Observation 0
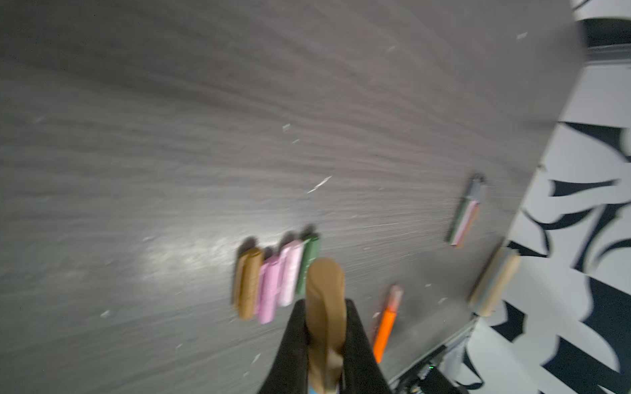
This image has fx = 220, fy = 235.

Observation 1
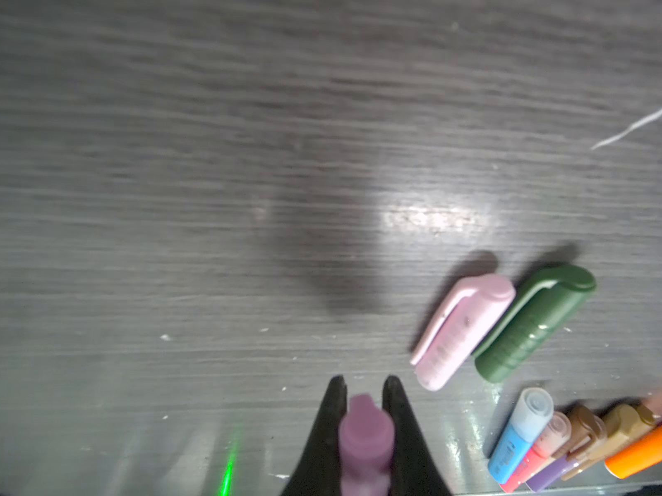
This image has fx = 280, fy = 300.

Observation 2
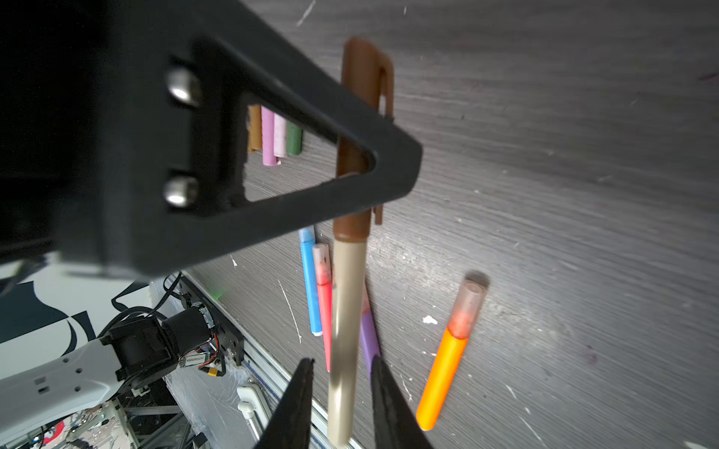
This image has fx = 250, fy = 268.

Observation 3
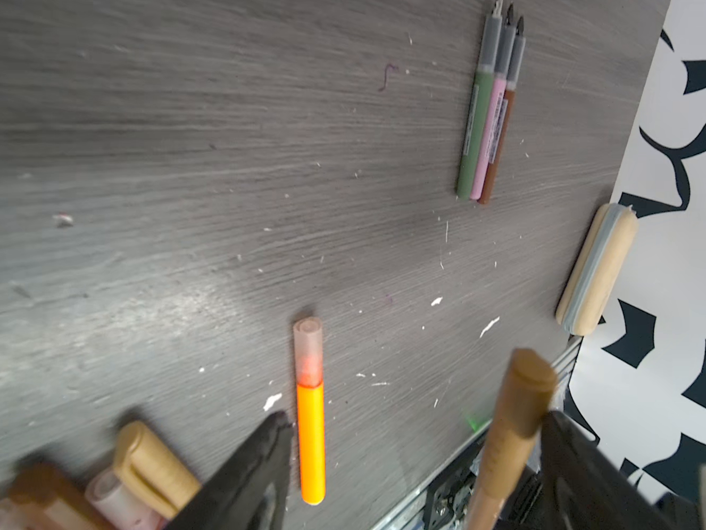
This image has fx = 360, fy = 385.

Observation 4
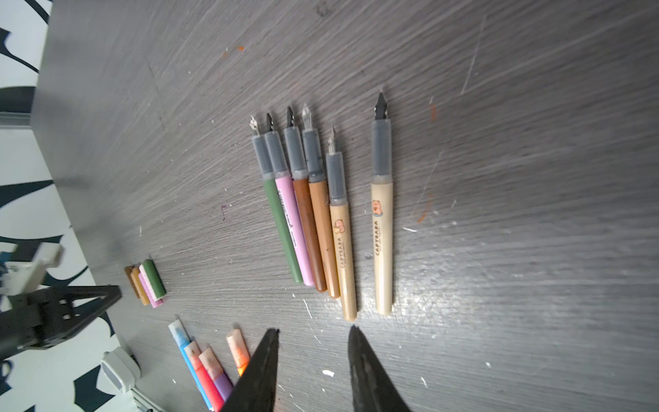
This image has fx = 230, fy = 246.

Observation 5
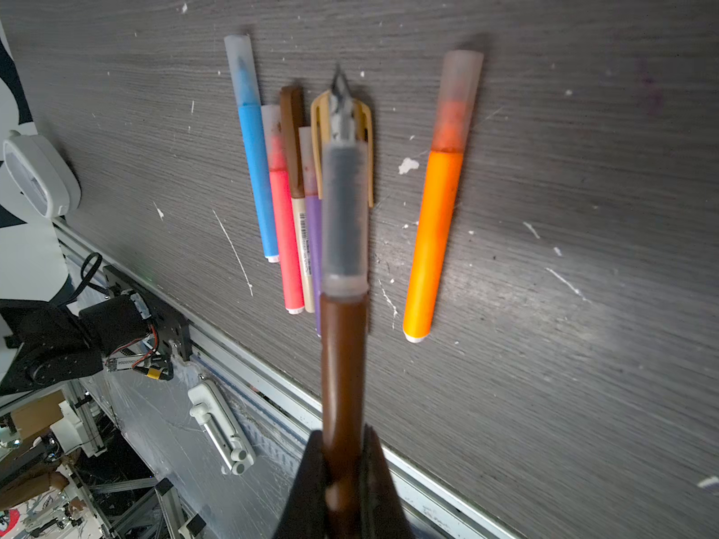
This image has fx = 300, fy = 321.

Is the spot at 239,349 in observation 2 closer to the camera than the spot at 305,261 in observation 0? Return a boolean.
False
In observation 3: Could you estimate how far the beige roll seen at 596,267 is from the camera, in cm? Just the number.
43.1
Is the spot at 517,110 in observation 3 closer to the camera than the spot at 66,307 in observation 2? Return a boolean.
True
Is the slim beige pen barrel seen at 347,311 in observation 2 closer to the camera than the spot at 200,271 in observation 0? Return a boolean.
True
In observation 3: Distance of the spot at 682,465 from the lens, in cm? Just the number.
52.7
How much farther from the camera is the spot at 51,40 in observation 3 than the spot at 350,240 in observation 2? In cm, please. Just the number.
3.0
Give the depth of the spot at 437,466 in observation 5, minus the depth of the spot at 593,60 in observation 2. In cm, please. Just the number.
10.2
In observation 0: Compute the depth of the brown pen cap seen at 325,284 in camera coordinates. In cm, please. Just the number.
7.6
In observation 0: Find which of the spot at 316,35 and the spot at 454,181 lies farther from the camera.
spot at 454,181
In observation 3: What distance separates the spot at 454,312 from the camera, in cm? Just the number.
31.0
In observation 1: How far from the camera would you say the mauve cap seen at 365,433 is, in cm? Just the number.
6.5
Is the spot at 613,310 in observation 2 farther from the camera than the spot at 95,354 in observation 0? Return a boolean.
False
